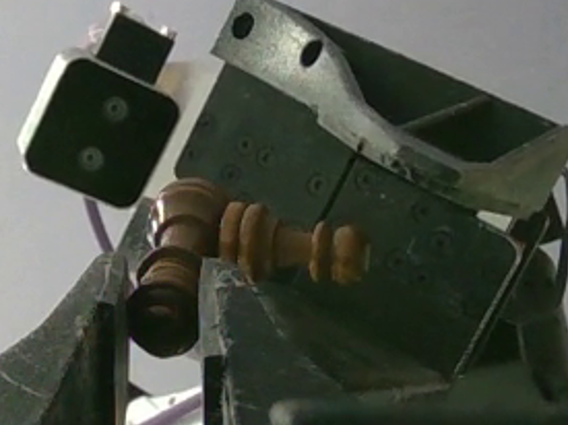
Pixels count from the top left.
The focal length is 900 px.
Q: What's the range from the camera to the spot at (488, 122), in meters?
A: 0.219 meters from the camera.
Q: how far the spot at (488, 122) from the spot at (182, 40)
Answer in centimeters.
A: About 59.4 centimeters apart.
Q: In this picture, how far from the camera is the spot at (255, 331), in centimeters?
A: Around 10.7 centimeters.
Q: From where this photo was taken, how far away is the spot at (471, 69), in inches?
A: It's 30.4 inches away.
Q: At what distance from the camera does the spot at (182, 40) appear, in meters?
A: Roughly 0.781 meters from the viewpoint.
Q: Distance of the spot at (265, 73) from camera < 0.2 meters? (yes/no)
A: no
